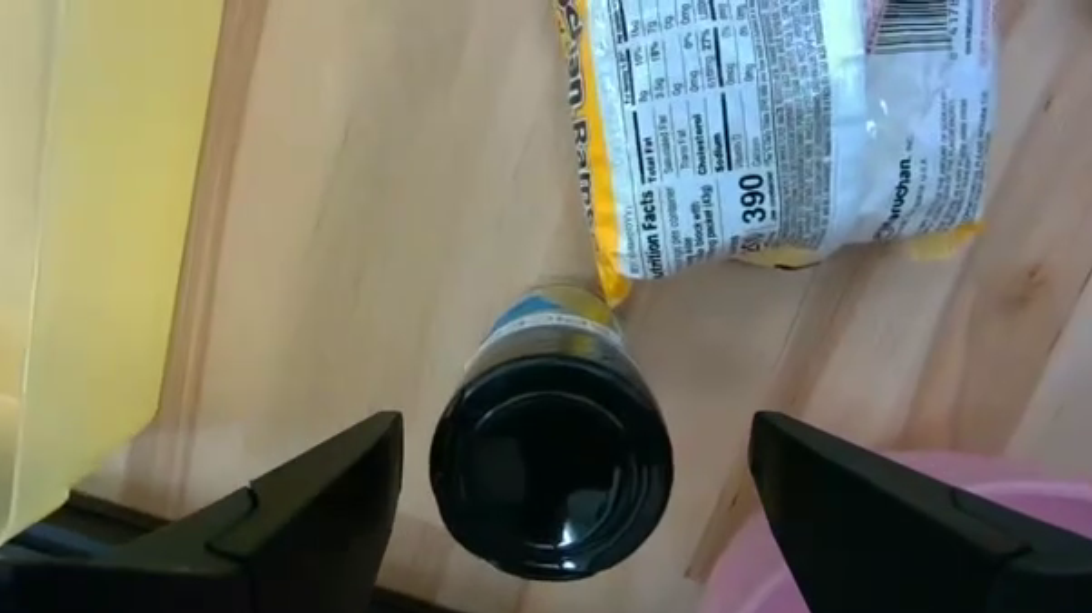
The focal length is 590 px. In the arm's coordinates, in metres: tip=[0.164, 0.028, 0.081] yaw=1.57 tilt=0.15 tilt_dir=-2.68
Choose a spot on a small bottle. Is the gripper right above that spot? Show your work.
Small bottle: at (552, 445)
Where the gripper would land: (581, 434)
Error right in the image: about -0.005 m
Error up in the image: about 0.004 m
Image right, in the arm's axes = (cos(yaw), sin(yaw)) = (cos(1.57), sin(1.57)) = (0.001, 1.000)
Image up, in the arm's axes = (-sin(yaw), cos(yaw)) = (-1.000, 0.001)
Move = error right * image right + error up * image up = -0.005 * (0.001, 1.000) + 0.004 * (-1.000, 0.001) = (-0.004, -0.005) m
New position = tip + move = (0.164, 0.028) + (-0.004, -0.005) = (0.160, 0.023) m
Distance to move = sqrt((-0.004)^2 + (-0.005)^2) = 0.006 m
Lined up (within 0.02 m)? 0.006 < 0.02, so yes
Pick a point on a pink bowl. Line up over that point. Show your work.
Pink bowl: at (753, 601)
Where the gripper would land: (581, 434)
Error right in the image: about 0.043 m
Error up in the image: about -0.052 m
Image right, in the arm's axes = (cos(yaw), sin(yaw)) = (cos(1.57), sin(1.57)) = (0.001, 1.000)
Image up, in the arm's axes = (-sin(yaw), cos(yaw)) = (-1.000, 0.001)
Move = error right * image right + error up * image up = 0.043 * (0.001, 1.000) + (-0.052) * (-1.000, 0.001) = (0.052, 0.043) m
New position = tip + move = (0.164, 0.028) + (0.052, 0.043) = (0.216, 0.071) m
Distance to move = sqrt(0.052^2 + 0.043^2) = 0.067 m
Lined up to begin with (within 0.02 m)? 0.067 >= 0.02, so no
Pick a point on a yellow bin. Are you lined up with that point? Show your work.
Yellow bin: at (77, 75)
Where the gripper would land: (581, 434)
Error right in the image: about -0.119 m
Error up in the image: about 0.074 m
Image right, in the arm's axes = (cos(yaw), sin(yaw)) = (cos(1.57), sin(1.57)) = (0.001, 1.000)
Image up, in the arm's axes = (-sin(yaw), cos(yaw)) = (-1.000, 0.001)
Move = error right * image right + error up * image up = -0.119 * (0.001, 1.000) + 0.074 * (-1.000, 0.001) = (-0.074, -0.119) m
New position = tip + move = (0.164, 0.028) + (-0.074, -0.119) = (0.090, -0.091) m
Distance to move = sqrt((-0.074)^2 + (-0.119)^2) = 0.140 m
Lined up (within 0.02 m)? 0.140 >= 0.02, so no
